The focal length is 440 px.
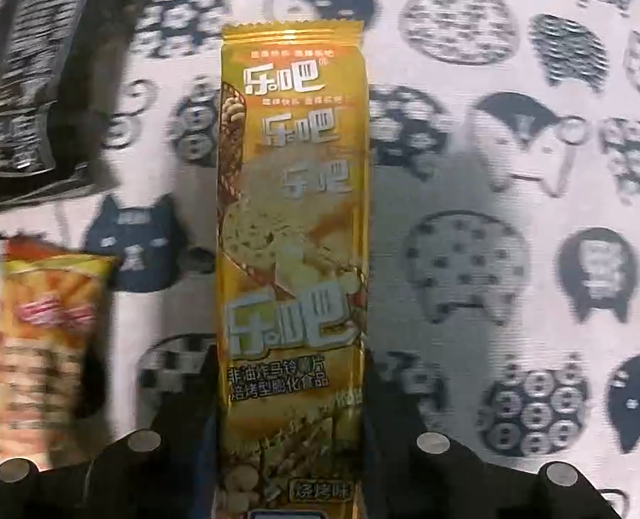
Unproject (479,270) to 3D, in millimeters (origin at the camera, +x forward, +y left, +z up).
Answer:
(133, -51, -4)

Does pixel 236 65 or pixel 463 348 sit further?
pixel 463 348

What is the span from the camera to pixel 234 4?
0.457 feet

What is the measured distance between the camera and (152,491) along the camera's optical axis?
0.067m

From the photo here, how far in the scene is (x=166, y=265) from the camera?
5.25 inches

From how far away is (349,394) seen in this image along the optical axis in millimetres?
92

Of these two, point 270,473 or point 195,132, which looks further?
point 195,132

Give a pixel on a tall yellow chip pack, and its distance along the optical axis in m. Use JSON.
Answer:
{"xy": [293, 191], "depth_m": 0.100}

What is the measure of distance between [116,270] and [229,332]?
0.062 metres

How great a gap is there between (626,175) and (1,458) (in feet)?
0.715

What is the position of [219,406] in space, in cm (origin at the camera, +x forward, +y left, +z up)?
(9.2, 2.2, -3.3)

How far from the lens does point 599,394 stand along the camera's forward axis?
12.3 cm

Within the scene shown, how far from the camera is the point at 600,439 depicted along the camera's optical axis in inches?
4.69

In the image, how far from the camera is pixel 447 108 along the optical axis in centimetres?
13.8

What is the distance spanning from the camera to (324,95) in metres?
0.107

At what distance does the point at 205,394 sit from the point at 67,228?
85mm

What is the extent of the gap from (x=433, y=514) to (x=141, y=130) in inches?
5.56
